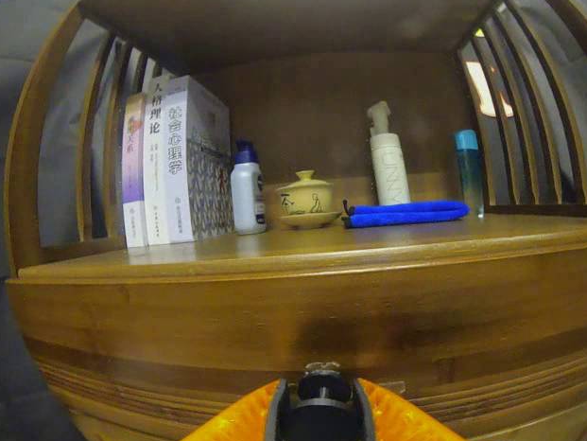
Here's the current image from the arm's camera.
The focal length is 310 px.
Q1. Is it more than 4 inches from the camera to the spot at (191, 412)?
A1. yep

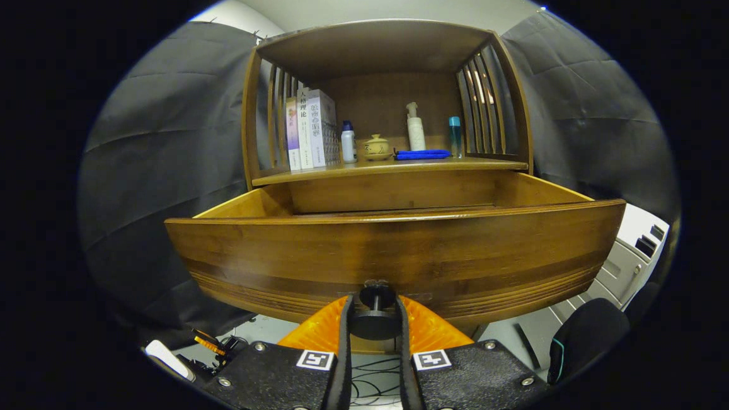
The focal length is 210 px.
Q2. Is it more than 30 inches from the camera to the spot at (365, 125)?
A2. nope

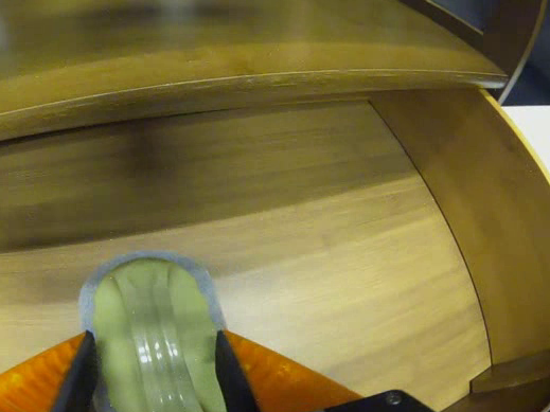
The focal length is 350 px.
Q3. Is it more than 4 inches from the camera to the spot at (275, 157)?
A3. yep

